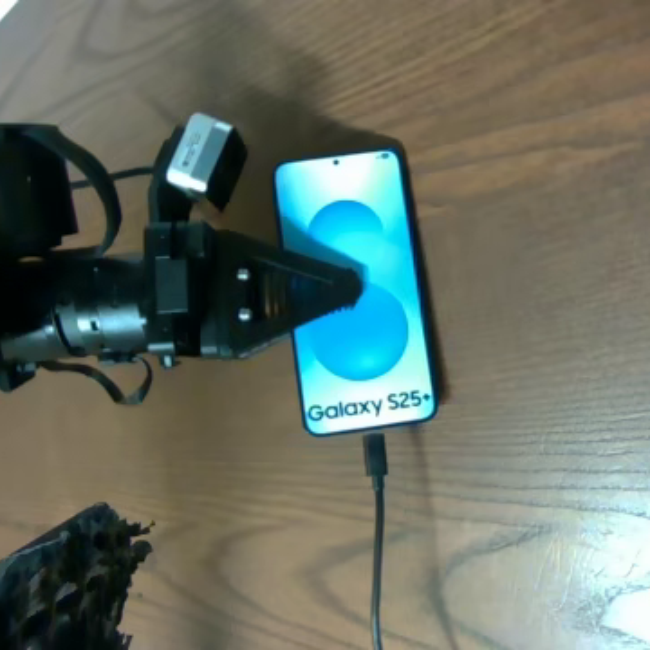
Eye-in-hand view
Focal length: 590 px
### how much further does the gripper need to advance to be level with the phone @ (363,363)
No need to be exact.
0.22m.

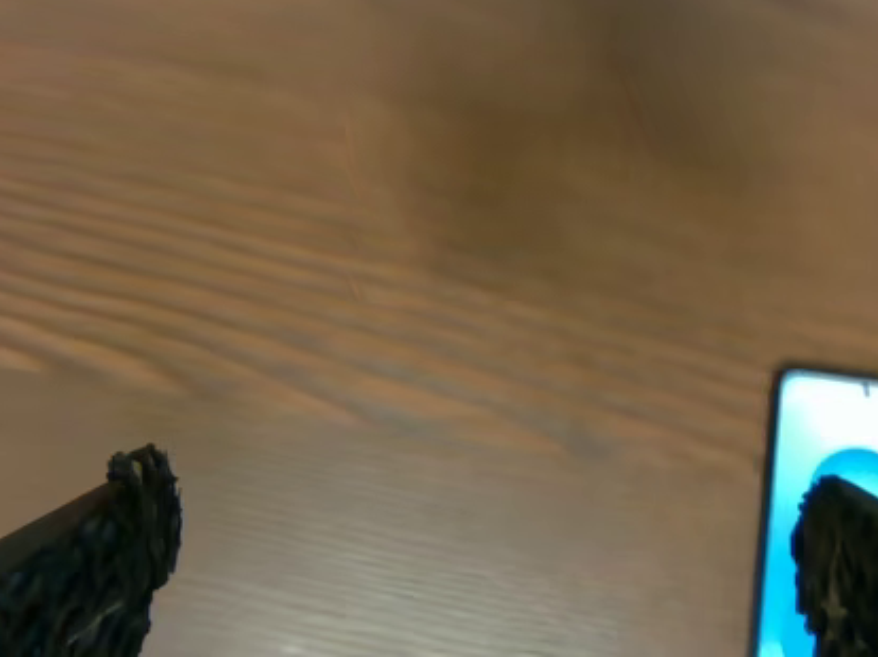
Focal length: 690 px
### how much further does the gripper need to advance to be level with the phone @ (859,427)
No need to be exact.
0.16m.

